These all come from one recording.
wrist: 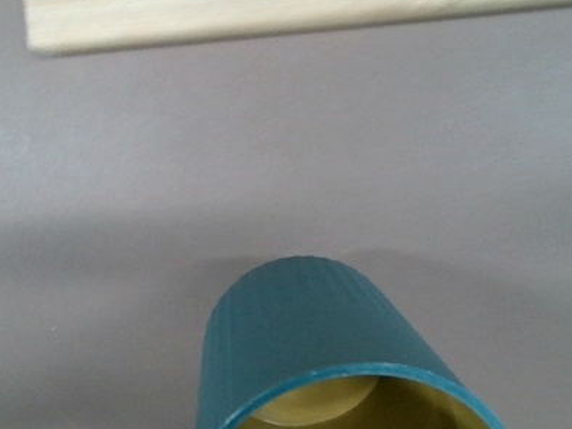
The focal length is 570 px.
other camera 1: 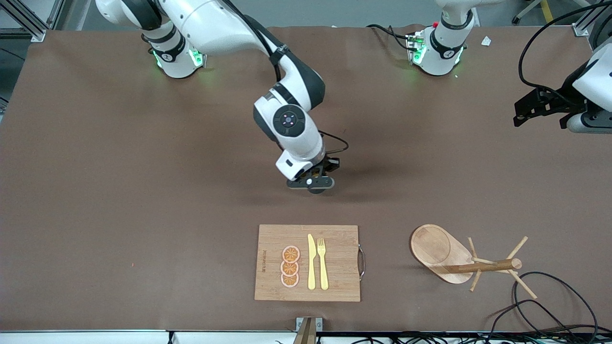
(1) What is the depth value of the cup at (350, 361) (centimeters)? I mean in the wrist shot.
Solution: 13.0 cm
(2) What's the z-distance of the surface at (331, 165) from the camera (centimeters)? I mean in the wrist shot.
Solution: 26.1 cm
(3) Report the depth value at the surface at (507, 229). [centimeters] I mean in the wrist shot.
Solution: 26.0 cm
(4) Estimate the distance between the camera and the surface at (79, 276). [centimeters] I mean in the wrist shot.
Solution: 27.7 cm
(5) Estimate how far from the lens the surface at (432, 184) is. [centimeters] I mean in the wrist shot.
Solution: 25.7 cm
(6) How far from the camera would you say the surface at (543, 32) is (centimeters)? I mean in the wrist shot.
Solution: 25.0 cm
